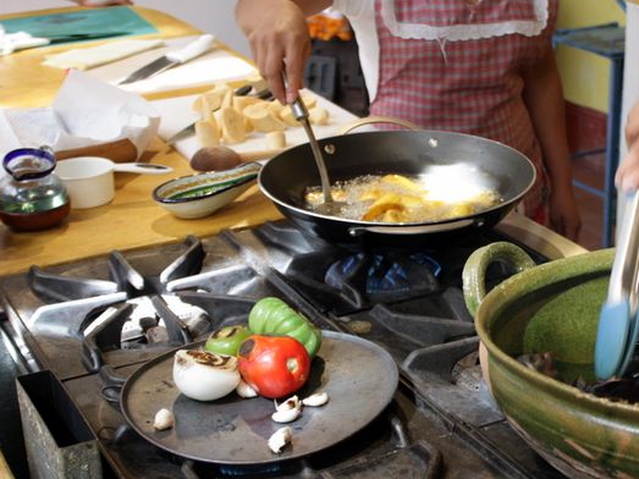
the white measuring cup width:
0.07 metres
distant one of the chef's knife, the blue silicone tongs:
the chef's knife
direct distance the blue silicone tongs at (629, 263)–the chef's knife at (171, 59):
1.62 metres
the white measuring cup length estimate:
0.16 metres
